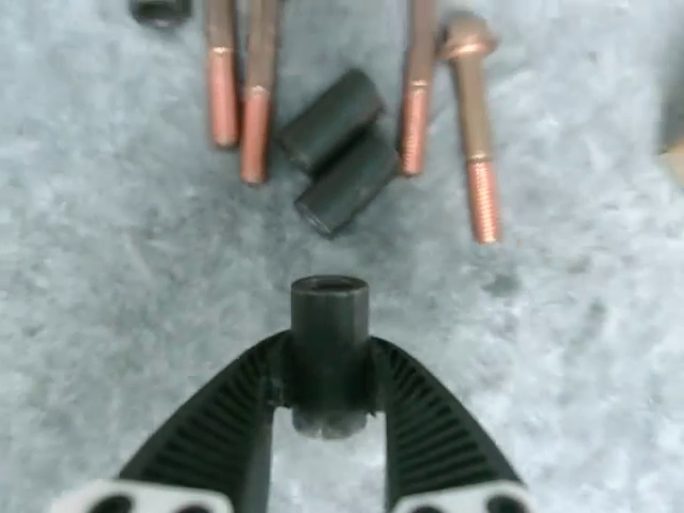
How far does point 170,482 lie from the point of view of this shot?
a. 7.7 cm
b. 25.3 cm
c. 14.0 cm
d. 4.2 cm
a.
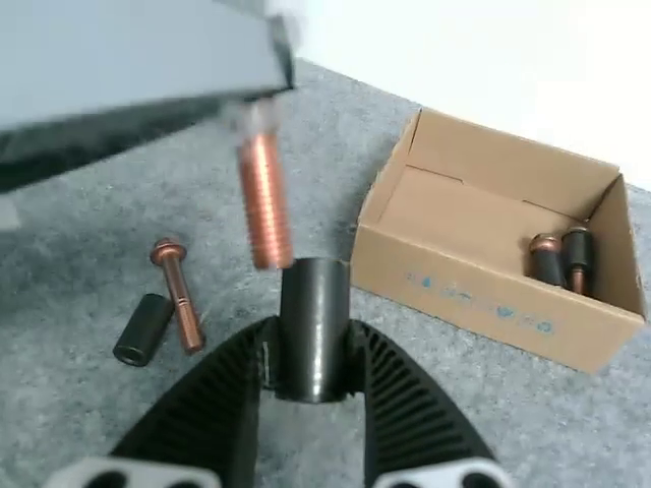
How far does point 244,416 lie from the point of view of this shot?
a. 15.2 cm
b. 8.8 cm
b.
